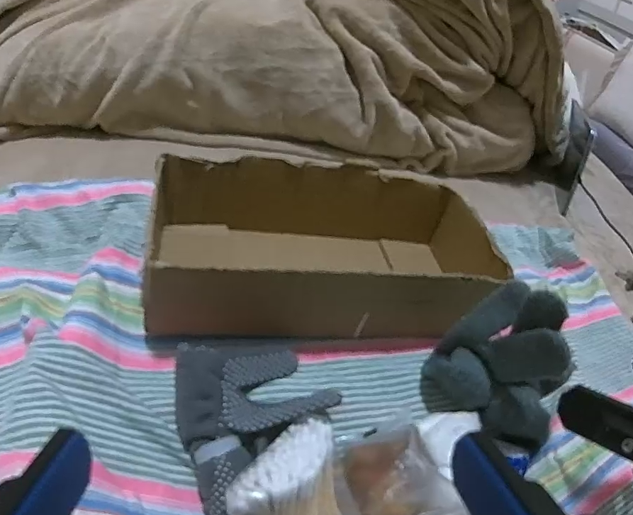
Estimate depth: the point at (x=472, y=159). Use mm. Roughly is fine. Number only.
635
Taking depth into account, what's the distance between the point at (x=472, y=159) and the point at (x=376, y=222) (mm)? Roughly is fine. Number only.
335
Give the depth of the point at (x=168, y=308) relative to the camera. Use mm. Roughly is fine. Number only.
249
